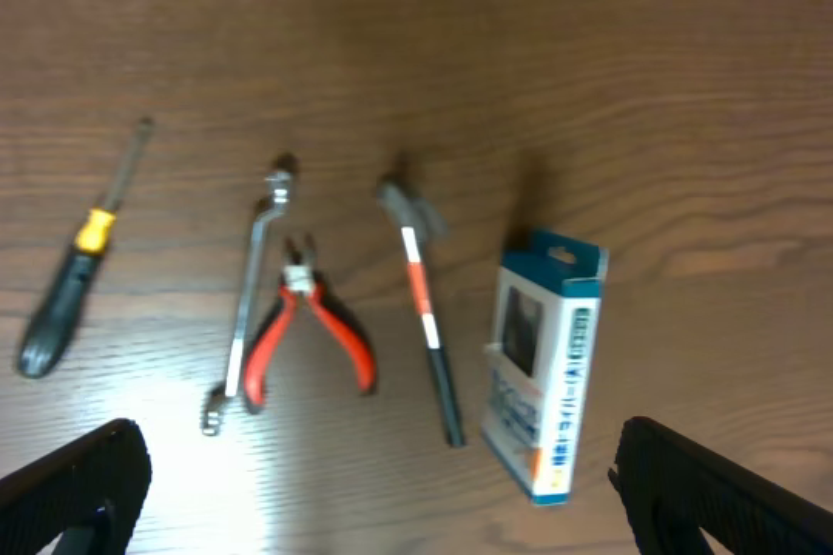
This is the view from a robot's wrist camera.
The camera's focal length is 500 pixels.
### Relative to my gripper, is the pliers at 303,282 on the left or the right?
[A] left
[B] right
A

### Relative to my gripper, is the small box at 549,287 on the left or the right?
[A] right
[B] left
A

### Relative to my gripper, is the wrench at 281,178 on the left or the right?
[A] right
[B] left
B

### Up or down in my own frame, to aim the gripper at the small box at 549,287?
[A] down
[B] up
A

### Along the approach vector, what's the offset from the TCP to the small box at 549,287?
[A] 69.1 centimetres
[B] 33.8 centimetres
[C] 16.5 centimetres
C

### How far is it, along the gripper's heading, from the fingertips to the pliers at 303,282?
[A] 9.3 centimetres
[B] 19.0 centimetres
B

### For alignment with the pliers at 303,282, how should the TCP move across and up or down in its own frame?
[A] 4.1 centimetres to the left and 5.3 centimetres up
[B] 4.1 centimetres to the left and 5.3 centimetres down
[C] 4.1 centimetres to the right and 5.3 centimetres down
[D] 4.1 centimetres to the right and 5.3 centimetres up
B

